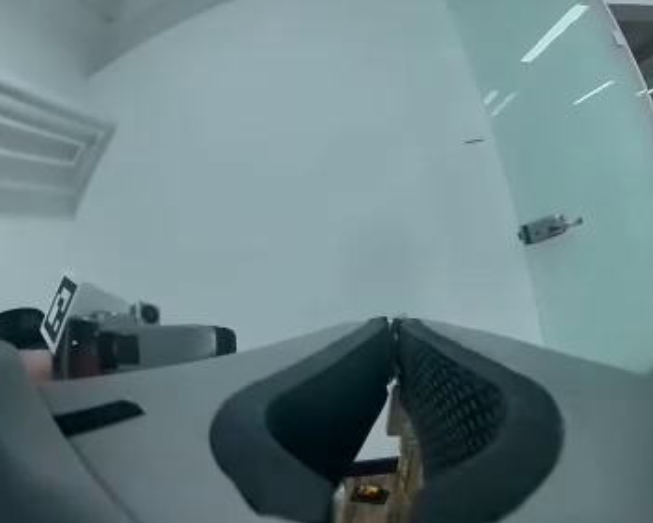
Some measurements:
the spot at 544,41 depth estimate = 68.6 cm
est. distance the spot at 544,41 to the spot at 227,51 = 147.0 cm
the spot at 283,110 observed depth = 105.0 cm
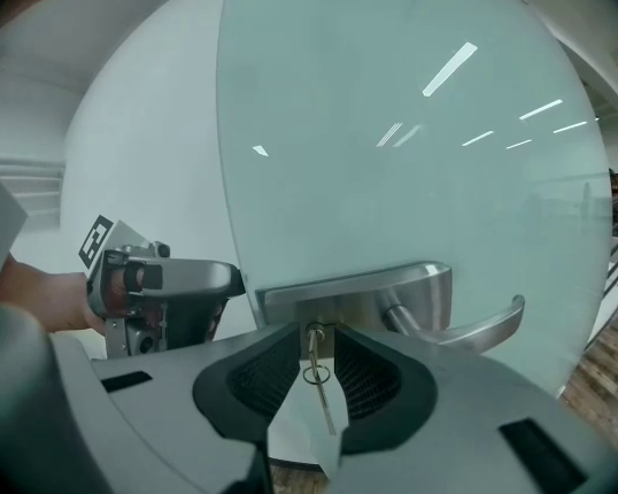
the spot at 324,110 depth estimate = 12.3 cm
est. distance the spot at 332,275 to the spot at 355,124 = 12.9 cm
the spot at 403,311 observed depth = 12.7 cm
